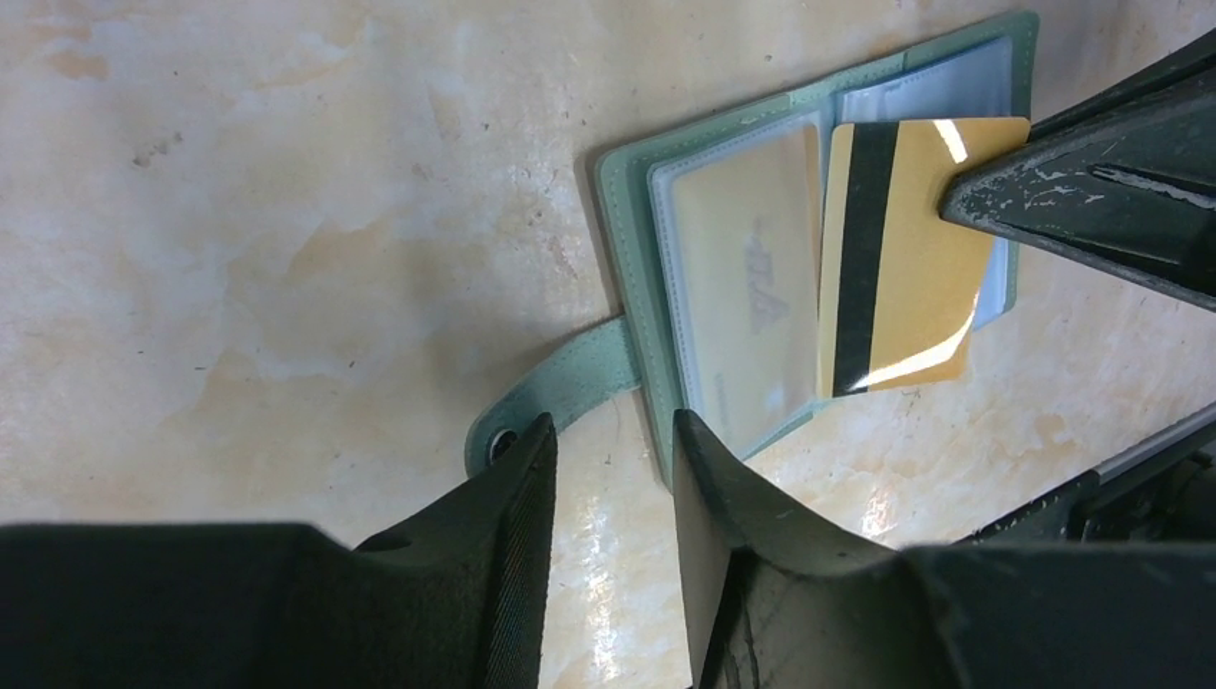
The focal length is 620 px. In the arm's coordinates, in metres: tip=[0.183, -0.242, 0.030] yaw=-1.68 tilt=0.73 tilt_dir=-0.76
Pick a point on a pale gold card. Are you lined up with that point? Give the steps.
Pale gold card: at (746, 287)
Going straight down, the gripper lands at: (587, 400)
Gap right in the picture ≈ 0.046 m
Gap up in the picture ≈ 0.027 m
Picture right, in the arm's axes = (cos(yaw), sin(yaw)) = (cos(-1.68), sin(-1.68)) = (-0.109, -0.994)
Picture up, in the arm's axes = (-sin(yaw), cos(yaw)) = (0.994, -0.109)
Move = gap right · picture right + gap up · picture up = 0.046 · (-0.109, -0.994) + 0.027 · (0.994, -0.109) = (0.022, -0.049) m
Target = tip + move = (0.183, -0.242) + (0.022, -0.049) = (0.205, -0.291) m
Length of the move = √(0.022² + (-0.049)²) = 0.054 m
Lined up (within 0.02 m)? 0.054 ≥ 0.02, so no
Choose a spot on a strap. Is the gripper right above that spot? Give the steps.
Strap: at (567, 389)
Going straight down, the gripper lands at: (587, 400)
Gap right in the picture ≈ -0.007 m
Gap up in the picture ≈ 0.004 m
Picture right, in the arm's axes = (cos(yaw), sin(yaw)) = (cos(-1.68), sin(-1.68)) = (-0.109, -0.994)
Picture up, in the arm's axes = (-sin(yaw), cos(yaw)) = (0.994, -0.109)
Move = gap right · picture right + gap up · picture up = -0.007 · (-0.109, -0.994) + 0.004 · (0.994, -0.109) = (0.005, 0.007) m
Target = tip + move = (0.183, -0.242) + (0.005, 0.007) = (0.188, -0.235) m
Length of the move = √(0.005² + 0.007²) = 0.009 m
Lined up (within 0.02 m)? 0.009 < 0.02, so yes
